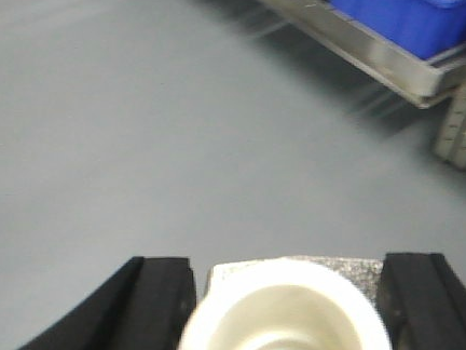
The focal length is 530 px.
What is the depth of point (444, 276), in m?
0.111
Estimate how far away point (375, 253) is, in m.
1.354
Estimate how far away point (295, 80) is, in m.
1.817
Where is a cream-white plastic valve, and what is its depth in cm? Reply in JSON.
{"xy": [284, 338], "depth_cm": 12.0}
